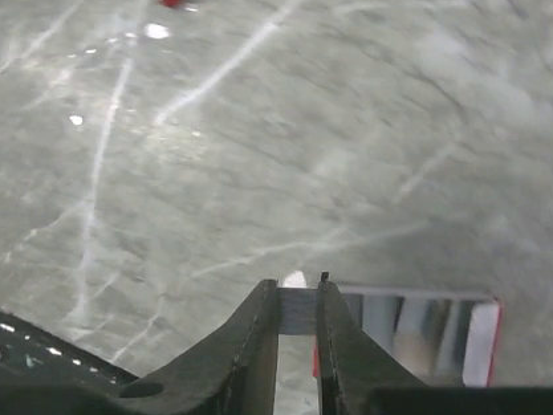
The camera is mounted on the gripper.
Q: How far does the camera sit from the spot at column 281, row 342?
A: 214 mm
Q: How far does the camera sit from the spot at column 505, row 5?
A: 173 mm
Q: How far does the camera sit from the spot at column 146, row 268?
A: 214 mm
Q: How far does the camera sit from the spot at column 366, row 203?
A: 195 mm
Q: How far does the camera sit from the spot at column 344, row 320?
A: 107 mm
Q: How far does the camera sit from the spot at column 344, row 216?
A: 198 mm
